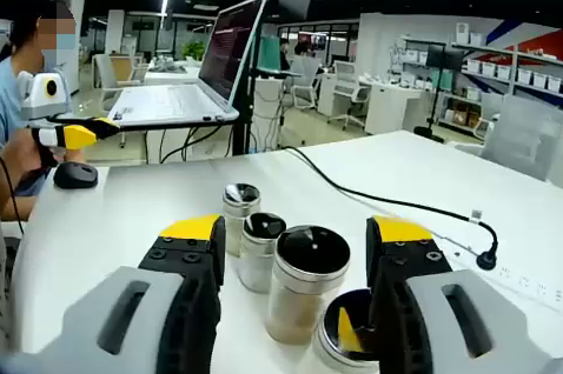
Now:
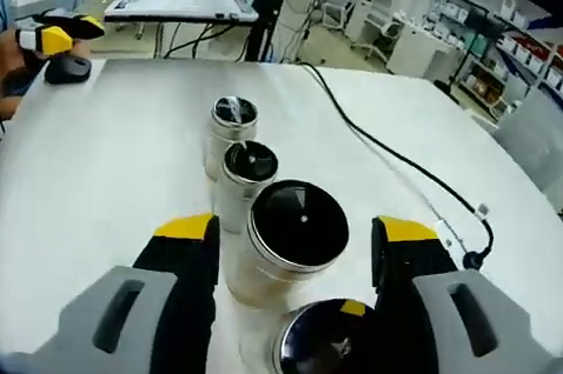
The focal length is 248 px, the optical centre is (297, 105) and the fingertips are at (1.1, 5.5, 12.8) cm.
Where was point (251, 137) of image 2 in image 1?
[258, 211]
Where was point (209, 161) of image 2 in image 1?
[226, 239]
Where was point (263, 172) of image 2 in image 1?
[275, 232]
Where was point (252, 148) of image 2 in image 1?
[263, 217]
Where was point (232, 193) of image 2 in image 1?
[255, 254]
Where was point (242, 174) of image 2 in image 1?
[260, 236]
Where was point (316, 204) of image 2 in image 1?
[322, 236]
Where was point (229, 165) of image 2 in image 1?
[248, 231]
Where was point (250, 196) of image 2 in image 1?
[271, 252]
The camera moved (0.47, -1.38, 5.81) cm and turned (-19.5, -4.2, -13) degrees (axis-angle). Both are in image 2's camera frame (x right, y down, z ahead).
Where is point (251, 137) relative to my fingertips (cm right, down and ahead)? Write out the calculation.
Match in image 1: (258, 211)
Lens distortion: too large to triangulate
Depth by eye ≈ 23.7 cm
Right of the camera = (x - centre x) × depth / focal length = (251 - 297) × 23.7 / 248 = -4.4 cm
Down from the camera = (y - centre y) × depth / focal length = (137 - 105) × 23.7 / 248 = 3.1 cm
Offset = (right, down, depth) - fingertips = (-4.4, 3.1, 23.7) - (1.1, 5.5, 12.8) = (-5.5, -2.4, 10.9) cm
Would closing now pinch that exact spot? no
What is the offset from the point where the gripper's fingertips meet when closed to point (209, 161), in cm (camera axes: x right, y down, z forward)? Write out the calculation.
Match in image 1: (226, 239)
Lens distortion: too large to triangulate
Depth by eye ≈ 25.3 cm
Right of the camera ≈ -9.6 cm
Down from the camera ≈ 6.1 cm
Offset = (right, down, depth) - fingertips = (-9.6, 6.1, 25.3) - (1.1, 5.5, 12.8) = (-10.7, 0.6, 12.5) cm
Would closing now pinch that exact spot? no
